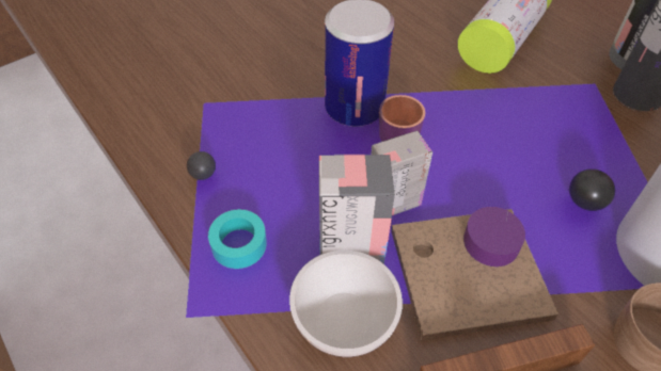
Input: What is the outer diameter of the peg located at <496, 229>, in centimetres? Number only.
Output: 4.9
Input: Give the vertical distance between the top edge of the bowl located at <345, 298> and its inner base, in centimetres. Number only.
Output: 3.3
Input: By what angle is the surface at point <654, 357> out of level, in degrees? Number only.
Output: 88
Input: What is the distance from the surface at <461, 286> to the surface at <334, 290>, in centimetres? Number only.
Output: 10.8
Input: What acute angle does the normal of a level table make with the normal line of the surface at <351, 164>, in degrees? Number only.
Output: 0
